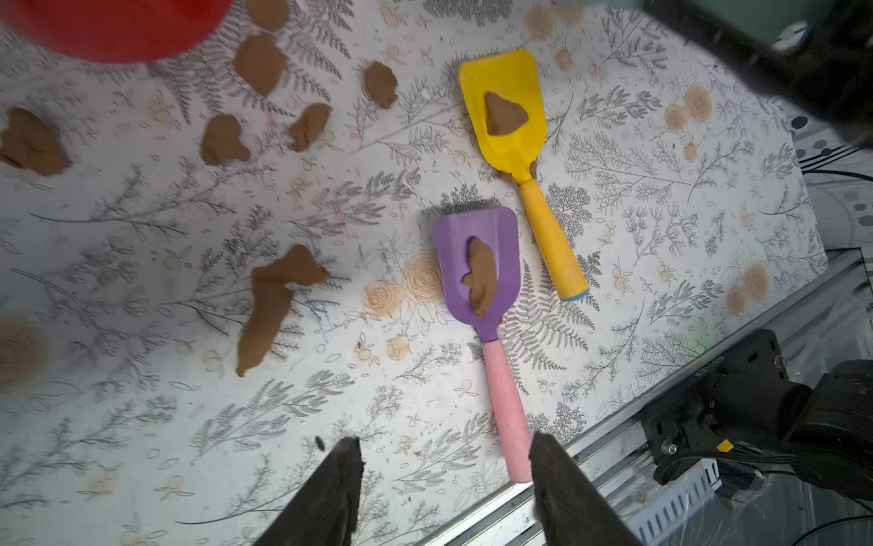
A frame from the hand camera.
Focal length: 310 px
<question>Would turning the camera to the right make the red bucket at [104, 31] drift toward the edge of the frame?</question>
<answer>yes</answer>
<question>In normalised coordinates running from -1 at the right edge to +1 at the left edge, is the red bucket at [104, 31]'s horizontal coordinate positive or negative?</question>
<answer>positive</answer>
